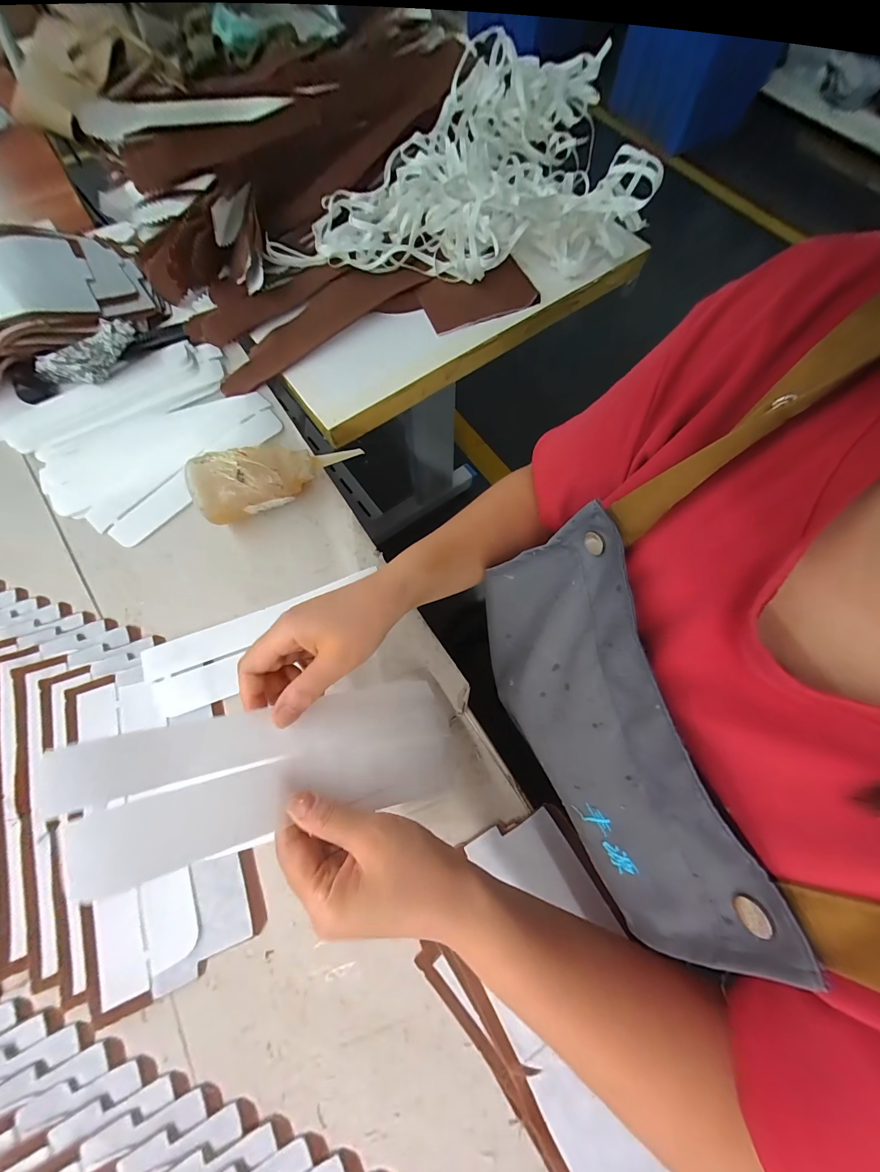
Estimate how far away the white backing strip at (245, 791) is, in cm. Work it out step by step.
Endpoints: (63, 829), (446, 711)
Actual size ≈ 24.3 cm
Size in pixels = sqrt((446 - 63)^2 + (829 - 711)^2) = 401 px
Focal length ≈ 380 px
Depth = focal length * actual size / size in pixels = 380 * 24.3 / 401 = 23.0 cm
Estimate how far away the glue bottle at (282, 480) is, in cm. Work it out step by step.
Endpoints: (186, 482), (362, 453)
Actual size ≈ 17.8 cm
Size in pixels = sqrt((362 - 186)^2 + (482 - 453)^2) = 178 px
Depth = focal length * actual size / size in pixels = 380 * 17.8 / 178 = 38.0 cm
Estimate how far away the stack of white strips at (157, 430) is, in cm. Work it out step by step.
Endpoints: (43, 492), (220, 354)
Actual size ≈ 25.5 cm
Size in pixels = sqrt((220 - 43)^2 + (492 - 354)^2) = 224 px
Depth = focal length * actual size / size in pixels = 380 * 25.5 / 224 = 43.3 cm
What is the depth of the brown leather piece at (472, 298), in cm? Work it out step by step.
Endpoints: (424, 311), (529, 280)
Actual size ≈ 14.1 cm
Size in pixels = sqrt((529 - 424)^2 + (311 - 280)^2) = 109 px
Depth = focal length * actual size / size in pixels = 380 * 14.1 / 109 = 49.2 cm
